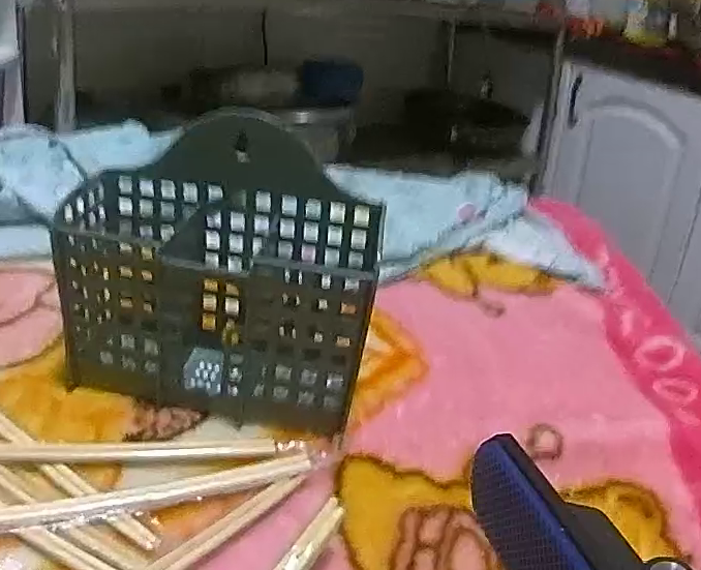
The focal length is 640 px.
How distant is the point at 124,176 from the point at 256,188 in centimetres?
8.5

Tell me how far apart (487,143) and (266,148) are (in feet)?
3.821

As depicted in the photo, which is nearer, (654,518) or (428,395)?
(654,518)

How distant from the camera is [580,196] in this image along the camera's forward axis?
5.000ft

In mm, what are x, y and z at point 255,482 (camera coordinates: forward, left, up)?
(311, 46, -101)

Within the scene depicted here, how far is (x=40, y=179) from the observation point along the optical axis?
0.555m

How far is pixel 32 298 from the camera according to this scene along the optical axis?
0.441 meters

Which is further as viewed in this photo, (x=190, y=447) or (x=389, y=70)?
(x=389, y=70)

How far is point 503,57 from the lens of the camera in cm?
157.6

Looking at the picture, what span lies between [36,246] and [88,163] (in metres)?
0.138

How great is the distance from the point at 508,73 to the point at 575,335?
1.252 m

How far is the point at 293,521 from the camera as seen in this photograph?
11.84 inches

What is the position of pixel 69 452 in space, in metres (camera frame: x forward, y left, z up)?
(0.301, 0.144, -0.090)

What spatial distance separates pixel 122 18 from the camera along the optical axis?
43.72 inches

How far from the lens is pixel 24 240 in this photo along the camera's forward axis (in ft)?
1.670

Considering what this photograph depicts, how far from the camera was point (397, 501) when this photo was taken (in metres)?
0.324

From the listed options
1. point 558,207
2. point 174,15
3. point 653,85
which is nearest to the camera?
point 558,207

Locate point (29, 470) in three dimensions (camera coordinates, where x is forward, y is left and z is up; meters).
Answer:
(0.291, 0.163, -0.099)

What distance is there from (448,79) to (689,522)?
1570 millimetres

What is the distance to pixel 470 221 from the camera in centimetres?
64.6

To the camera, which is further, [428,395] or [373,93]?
[373,93]

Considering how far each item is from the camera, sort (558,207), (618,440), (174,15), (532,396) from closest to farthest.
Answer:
(618,440), (532,396), (558,207), (174,15)

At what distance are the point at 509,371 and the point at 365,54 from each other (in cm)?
125.8
